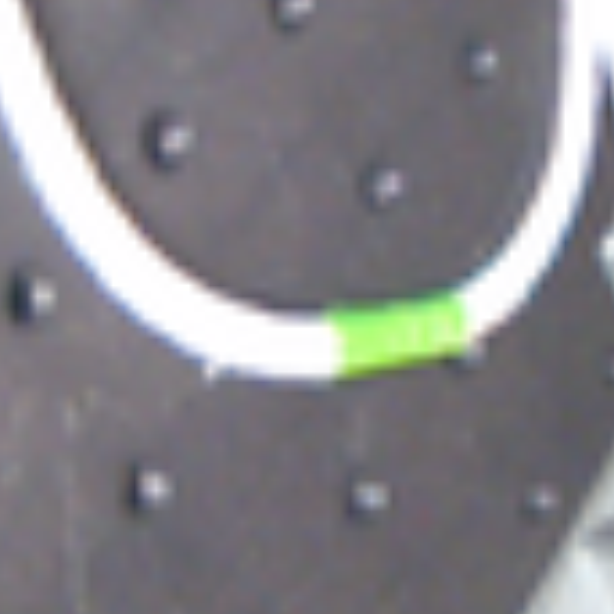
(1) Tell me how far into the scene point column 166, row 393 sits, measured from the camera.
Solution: Approximately 150 millimeters.
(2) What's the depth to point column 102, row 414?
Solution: Approximately 145 millimeters.
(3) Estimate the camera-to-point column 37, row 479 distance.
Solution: Approximately 141 millimeters.
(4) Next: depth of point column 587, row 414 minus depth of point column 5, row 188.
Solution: Approximately 51 millimeters.
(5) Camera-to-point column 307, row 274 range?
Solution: Approximately 161 millimeters.
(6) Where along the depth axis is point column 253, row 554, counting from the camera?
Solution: Approximately 157 millimeters.
